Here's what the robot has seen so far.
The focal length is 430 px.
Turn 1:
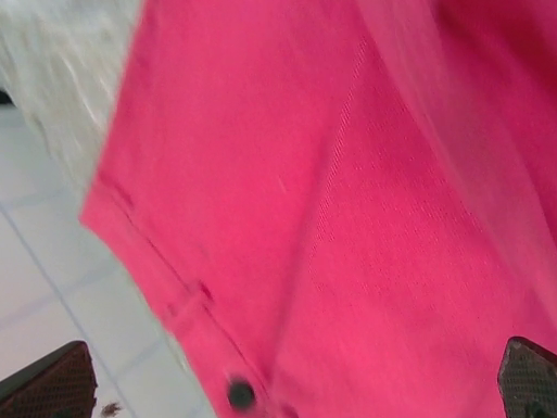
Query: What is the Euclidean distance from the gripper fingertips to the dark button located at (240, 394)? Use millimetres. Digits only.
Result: 200
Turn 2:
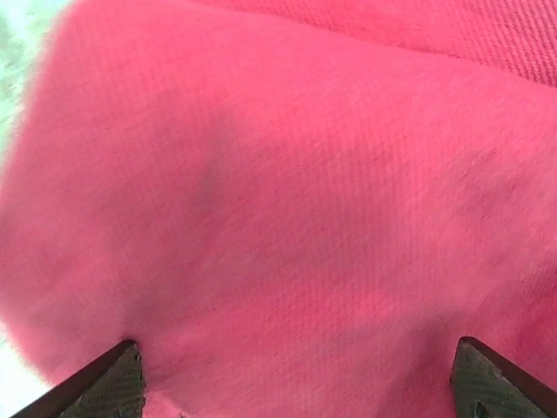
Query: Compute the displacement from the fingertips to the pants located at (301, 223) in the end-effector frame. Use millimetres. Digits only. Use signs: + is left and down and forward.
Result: -1, -28, 14
